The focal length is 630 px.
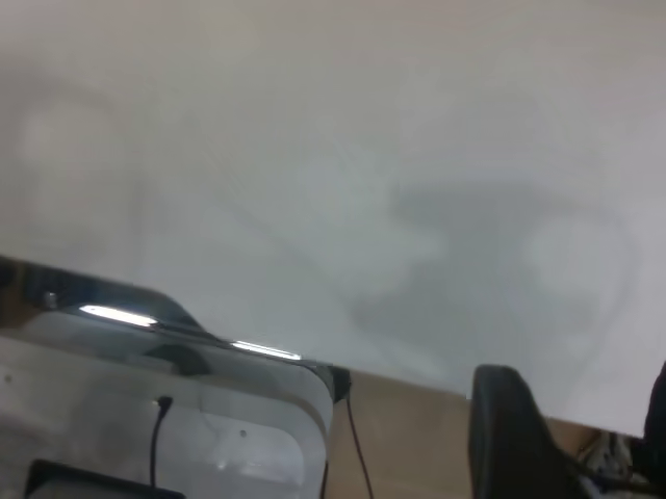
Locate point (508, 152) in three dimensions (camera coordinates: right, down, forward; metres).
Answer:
(0.124, -0.070, 0.435)

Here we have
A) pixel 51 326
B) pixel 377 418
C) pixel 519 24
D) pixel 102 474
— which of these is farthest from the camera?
pixel 377 418

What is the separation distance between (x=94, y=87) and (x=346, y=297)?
0.755ft

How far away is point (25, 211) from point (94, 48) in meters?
0.125

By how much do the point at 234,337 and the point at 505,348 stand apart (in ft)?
0.627

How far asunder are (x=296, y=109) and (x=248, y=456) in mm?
464

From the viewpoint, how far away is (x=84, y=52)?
44.5cm

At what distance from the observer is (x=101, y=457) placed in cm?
76.1

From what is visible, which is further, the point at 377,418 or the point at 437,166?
the point at 377,418

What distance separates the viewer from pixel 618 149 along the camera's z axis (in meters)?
0.431

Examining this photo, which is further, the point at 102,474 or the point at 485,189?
the point at 102,474

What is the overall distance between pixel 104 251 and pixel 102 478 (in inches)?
16.63

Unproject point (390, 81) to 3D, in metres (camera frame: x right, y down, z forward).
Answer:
(0.043, -0.119, 0.436)

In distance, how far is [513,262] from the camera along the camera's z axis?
44.0cm

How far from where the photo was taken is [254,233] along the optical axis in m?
0.448

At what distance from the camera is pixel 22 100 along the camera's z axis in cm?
45.0

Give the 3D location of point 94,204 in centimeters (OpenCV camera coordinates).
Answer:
(-16.5, -3.6, 45.2)

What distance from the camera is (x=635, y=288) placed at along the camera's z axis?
0.437 m

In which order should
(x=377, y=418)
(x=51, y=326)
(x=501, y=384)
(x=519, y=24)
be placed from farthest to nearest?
(x=377, y=418) > (x=51, y=326) > (x=519, y=24) > (x=501, y=384)

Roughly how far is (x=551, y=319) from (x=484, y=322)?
0.045m

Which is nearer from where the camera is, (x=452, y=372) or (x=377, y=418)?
(x=452, y=372)

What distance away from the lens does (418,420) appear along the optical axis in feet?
4.157

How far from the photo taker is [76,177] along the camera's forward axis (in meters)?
0.452
